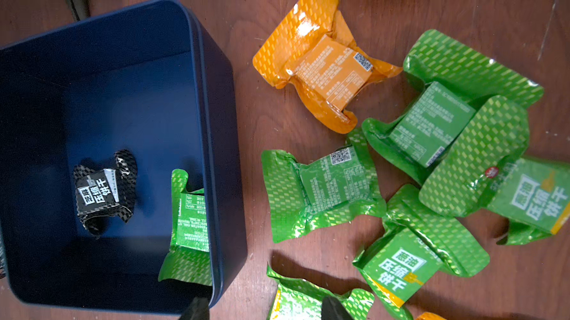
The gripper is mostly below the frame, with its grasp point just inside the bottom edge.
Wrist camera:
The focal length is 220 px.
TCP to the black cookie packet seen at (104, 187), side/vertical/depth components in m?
The three-part move needed to put the fingertips on the black cookie packet seen at (104, 187) is 0.147 m to the left, 0.004 m up and 0.108 m forward.
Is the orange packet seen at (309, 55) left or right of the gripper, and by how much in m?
For the fingers to line up with the orange packet seen at (309, 55), the hand should shift 0.026 m to the right.
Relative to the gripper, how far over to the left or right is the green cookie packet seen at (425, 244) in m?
The left/right displacement of the green cookie packet seen at (425, 244) relative to the tool tip is 0.103 m to the right.
